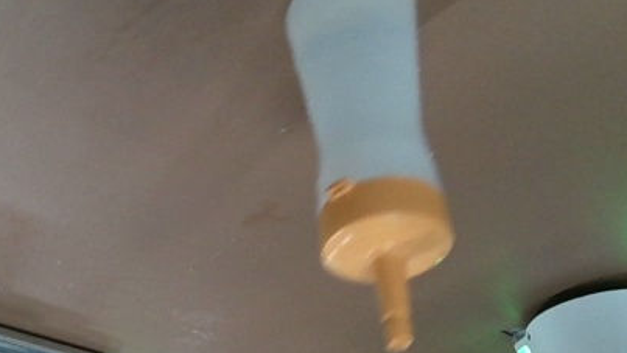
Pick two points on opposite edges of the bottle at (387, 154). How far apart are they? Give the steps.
Physical size ≈ 4.8 cm
Edges: (318, 166), (428, 148)
Size in pixels = √((428 - 318)² + (166 - 148)²) = 111 px
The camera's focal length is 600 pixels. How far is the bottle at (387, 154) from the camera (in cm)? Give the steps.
Depth = focal length · physical size / size in pixels = 600 · 4.8 / 111 = 25.9 cm
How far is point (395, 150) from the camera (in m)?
0.249
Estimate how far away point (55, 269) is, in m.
0.568
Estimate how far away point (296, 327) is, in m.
0.673
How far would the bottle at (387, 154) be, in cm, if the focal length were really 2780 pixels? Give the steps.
Depth = focal length · physical size / size in pixels = 2780 · 4.8 / 111 = 120.2 cm
